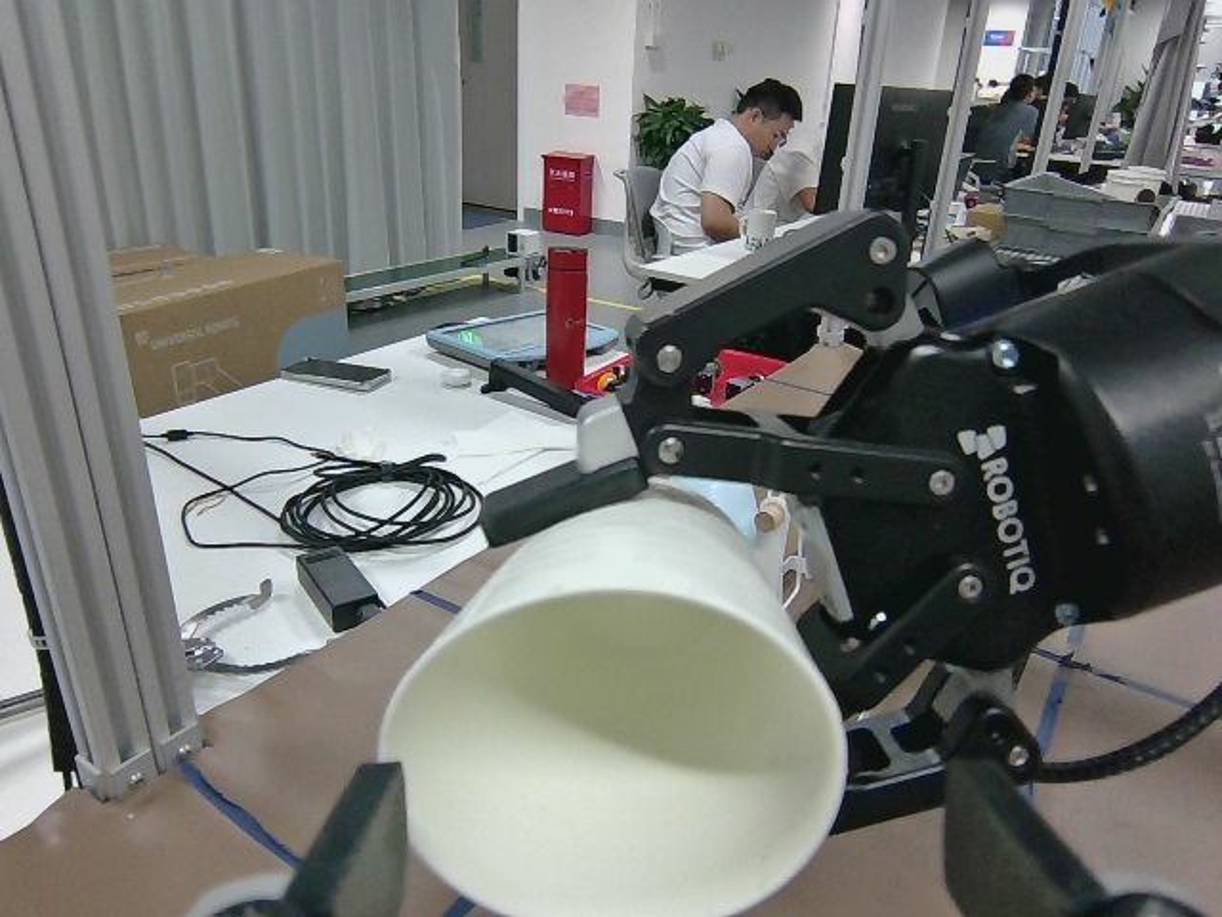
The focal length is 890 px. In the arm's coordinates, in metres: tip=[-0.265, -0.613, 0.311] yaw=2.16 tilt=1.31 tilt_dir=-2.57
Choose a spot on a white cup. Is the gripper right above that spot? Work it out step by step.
White cup: at (617, 734)
Spot straight below the gripper: (684, 779)
Gap right in the image ≈ -0.012 m
Gap up in the image ≈ 0.024 m
Image right, in the arm's axes = (cos(yaw), sin(yaw)) = (cos(2.16), sin(2.16)) = (-0.556, 0.831)
Image up, in the arm's axes = (-sin(yaw), cos(yaw)) = (-0.831, -0.556)
Move = gap right × image right + gap up × image up = -0.012 × (-0.556, 0.831) + 0.024 × (-0.831, -0.556) = (-0.013, -0.023) m
Target = tip + move = (-0.265, -0.613) + (-0.013, -0.023) = (-0.278, -0.636) m
Length of the move = √((-0.013)² + (-0.023)²) = 0.026 m
Lined up (within 0.02 m)? 0.026 ≥ 0.02, so no
